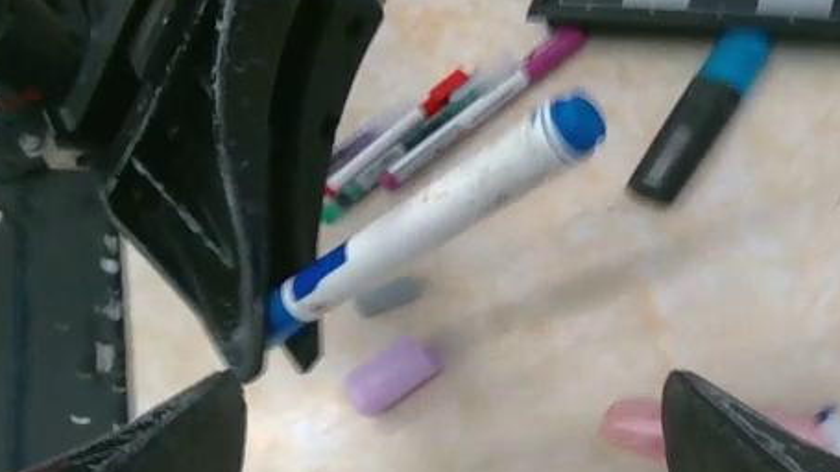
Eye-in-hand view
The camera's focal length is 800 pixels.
What is the current distance between the fingertips and the pink cap at <396, 373>? Answer in mm. Number only.
=> 216
Where's the blue cap at <737, 56> relative to the claw, left or right?
=> right
What is the depth gap between the gripper fingertips and the blue cap at <737, 56>, along the approach direction only? Answer in mm. Number only.
=> 268
